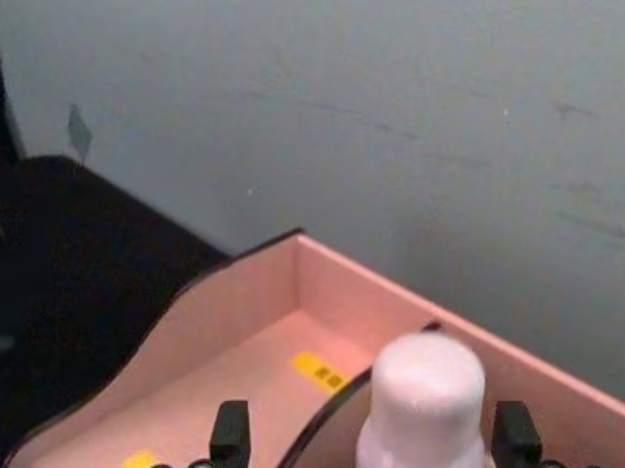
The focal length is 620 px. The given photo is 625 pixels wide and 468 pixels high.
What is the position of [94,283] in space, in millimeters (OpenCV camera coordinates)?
(-204, 46, 585)

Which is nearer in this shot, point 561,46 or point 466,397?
point 466,397

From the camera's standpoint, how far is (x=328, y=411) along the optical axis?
0.859 ft

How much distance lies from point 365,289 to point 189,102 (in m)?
0.322

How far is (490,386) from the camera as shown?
29.3cm

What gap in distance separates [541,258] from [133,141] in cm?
49.1

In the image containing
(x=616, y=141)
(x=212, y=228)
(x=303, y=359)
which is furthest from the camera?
(x=212, y=228)

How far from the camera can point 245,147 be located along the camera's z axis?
54.3cm

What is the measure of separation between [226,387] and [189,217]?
0.354 meters

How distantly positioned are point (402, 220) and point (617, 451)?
218 millimetres

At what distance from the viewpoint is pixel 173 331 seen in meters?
0.331

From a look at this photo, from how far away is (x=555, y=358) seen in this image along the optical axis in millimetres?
379

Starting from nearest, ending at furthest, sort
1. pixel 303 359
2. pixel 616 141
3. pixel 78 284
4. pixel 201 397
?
1. pixel 616 141
2. pixel 201 397
3. pixel 303 359
4. pixel 78 284

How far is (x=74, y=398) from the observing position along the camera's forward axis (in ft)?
1.495

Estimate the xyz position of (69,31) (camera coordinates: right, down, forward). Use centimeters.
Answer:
(-27.8, -23.2, 71.1)

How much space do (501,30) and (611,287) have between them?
0.155m

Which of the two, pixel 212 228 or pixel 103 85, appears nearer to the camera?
pixel 212 228

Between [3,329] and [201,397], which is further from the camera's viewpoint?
[3,329]

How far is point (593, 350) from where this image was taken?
0.357 metres

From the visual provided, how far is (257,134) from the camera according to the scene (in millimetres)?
522

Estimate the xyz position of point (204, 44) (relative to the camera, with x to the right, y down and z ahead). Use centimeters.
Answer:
(-9.2, -16.3, 53.0)

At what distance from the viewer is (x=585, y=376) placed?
1.207 ft

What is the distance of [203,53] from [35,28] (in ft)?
1.199
